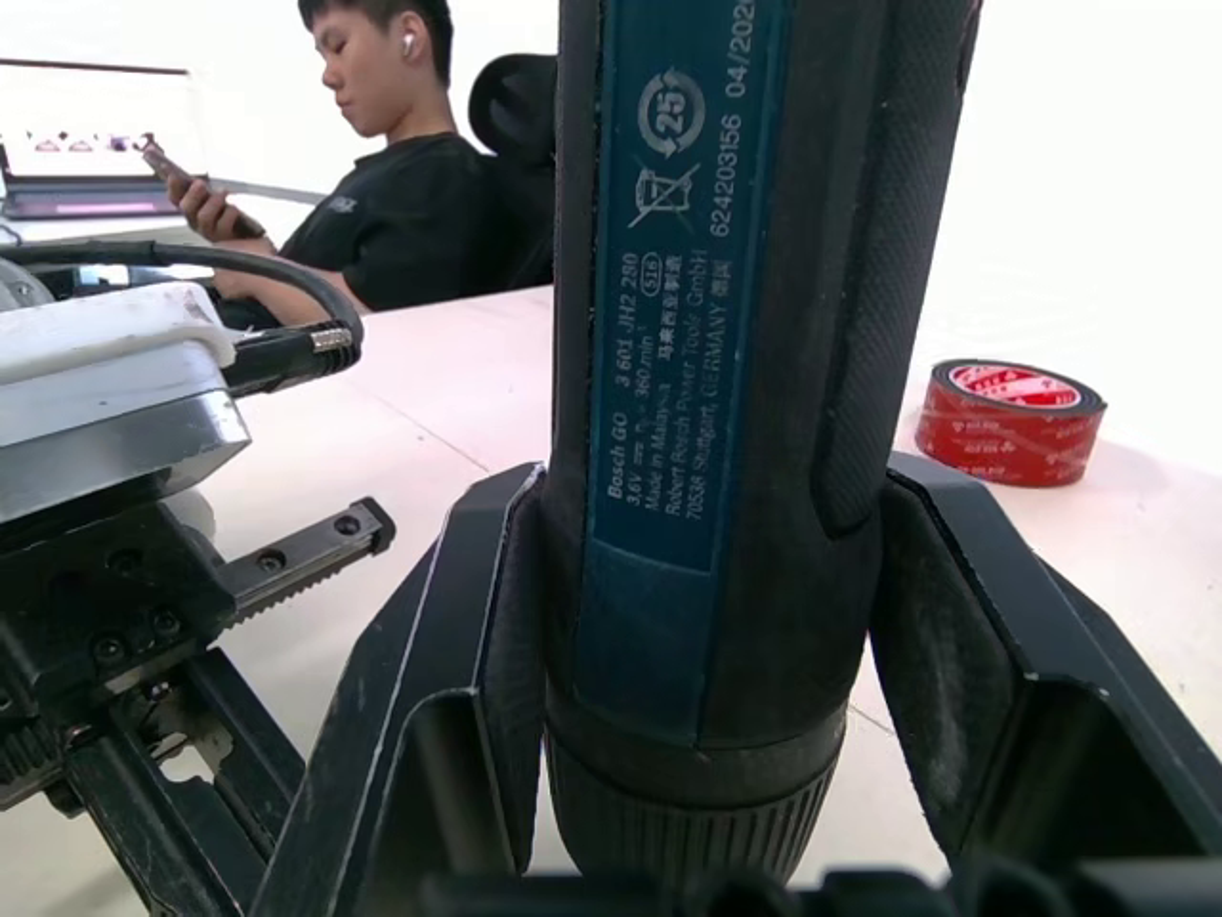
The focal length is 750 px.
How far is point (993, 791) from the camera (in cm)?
6.2
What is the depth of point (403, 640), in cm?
6.3
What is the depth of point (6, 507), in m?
0.088
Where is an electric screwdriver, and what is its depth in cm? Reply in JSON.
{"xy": [753, 153], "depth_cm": 5.7}
